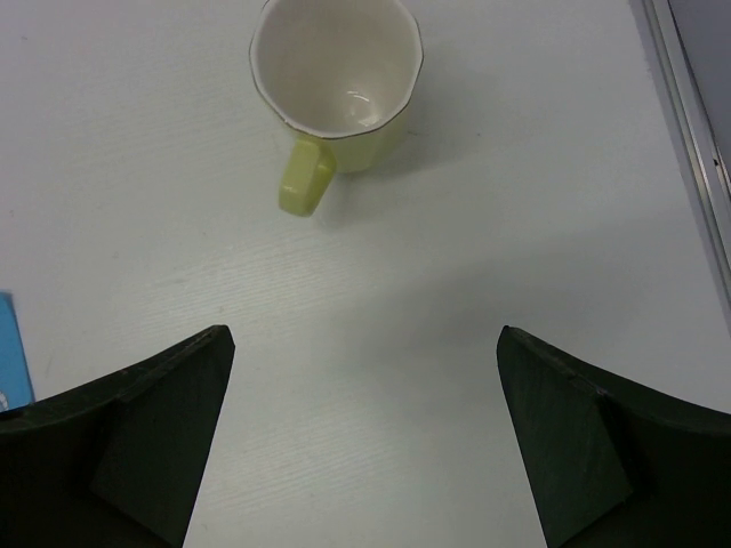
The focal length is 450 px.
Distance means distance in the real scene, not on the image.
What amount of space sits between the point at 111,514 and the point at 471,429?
277mm

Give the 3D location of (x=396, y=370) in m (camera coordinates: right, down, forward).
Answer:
(0.025, 0.070, 0.321)

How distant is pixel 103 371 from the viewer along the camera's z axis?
32.4cm

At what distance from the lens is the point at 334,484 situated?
1.048 ft

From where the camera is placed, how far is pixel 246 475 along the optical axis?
0.321 metres

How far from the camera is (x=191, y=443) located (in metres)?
0.115

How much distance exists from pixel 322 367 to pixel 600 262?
0.698 ft

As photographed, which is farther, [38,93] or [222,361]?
[38,93]

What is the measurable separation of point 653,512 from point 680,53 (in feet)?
1.305

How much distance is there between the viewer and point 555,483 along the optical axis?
0.101 meters

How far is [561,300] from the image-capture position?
1.052 ft

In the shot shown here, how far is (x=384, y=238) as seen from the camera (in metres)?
0.324

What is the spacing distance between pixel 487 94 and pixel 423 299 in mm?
157

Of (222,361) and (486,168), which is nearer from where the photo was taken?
(222,361)

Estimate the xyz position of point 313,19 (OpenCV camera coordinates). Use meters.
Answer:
(-0.024, -0.126, 0.223)

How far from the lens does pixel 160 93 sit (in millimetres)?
329

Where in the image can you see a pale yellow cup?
(337,80)

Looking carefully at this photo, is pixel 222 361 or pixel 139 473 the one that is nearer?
pixel 139 473
